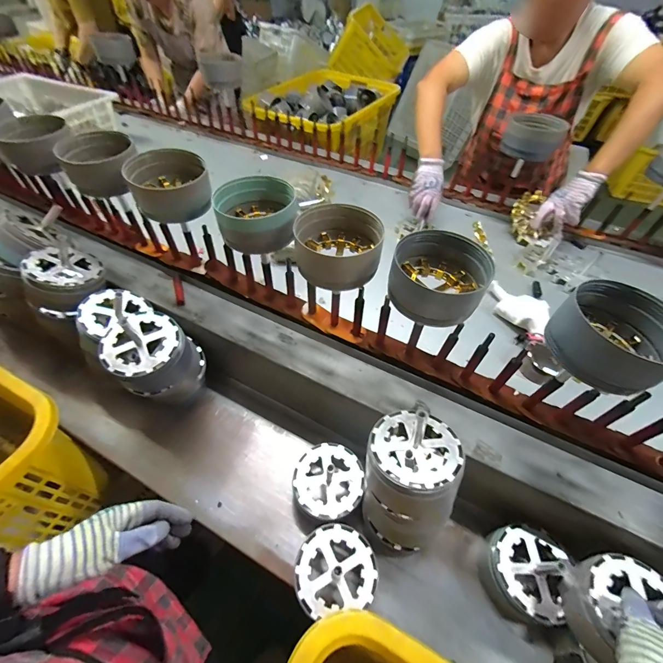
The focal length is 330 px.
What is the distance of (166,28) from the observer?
60.64 inches

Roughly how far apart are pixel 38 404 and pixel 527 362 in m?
0.934

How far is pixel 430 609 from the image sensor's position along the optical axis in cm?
56.2

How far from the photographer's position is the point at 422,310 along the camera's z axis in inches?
18.38

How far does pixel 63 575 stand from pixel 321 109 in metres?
2.016

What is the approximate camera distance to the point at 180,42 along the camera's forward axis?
1590mm

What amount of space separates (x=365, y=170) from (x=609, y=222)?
28.43 inches

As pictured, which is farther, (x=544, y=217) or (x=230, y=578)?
(x=230, y=578)

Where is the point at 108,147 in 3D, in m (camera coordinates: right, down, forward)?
(-0.470, -0.388, 0.690)

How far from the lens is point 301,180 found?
0.963 m

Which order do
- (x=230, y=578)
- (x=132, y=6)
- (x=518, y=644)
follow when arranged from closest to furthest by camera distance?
(x=518, y=644), (x=230, y=578), (x=132, y=6)

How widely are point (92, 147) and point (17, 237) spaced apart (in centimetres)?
24.8

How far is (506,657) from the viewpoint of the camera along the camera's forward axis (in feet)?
1.697

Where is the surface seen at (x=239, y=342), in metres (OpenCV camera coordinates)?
(-0.182, 0.022, 0.649)

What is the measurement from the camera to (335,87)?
1959 millimetres

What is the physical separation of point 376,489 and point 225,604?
91.4cm

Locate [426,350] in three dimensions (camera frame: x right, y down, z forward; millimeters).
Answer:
(173, 35, 597)

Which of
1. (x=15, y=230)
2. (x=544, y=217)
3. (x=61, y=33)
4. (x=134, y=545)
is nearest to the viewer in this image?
(x=134, y=545)

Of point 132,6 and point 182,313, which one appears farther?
point 132,6

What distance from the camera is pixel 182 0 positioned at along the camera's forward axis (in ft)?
4.656

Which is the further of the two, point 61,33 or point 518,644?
point 61,33

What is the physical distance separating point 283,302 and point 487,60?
87.6 centimetres

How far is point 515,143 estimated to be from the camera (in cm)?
82.4
